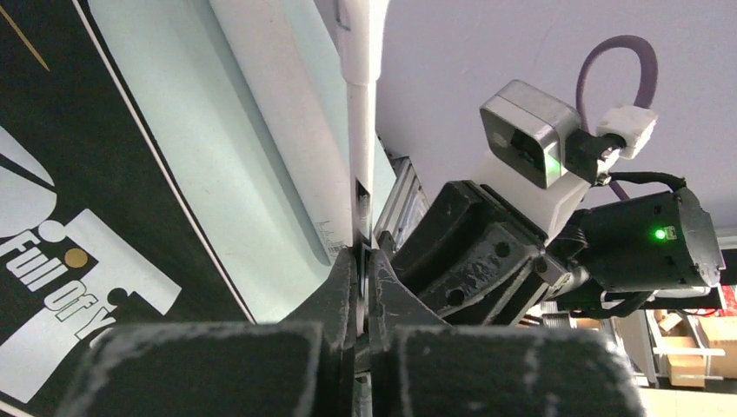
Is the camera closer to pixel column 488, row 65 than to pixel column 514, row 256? No.
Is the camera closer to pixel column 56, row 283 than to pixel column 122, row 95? Yes.
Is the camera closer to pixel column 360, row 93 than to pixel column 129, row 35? Yes.
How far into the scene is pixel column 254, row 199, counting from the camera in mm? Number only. 395
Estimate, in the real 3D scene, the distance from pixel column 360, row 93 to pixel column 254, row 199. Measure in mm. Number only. 334
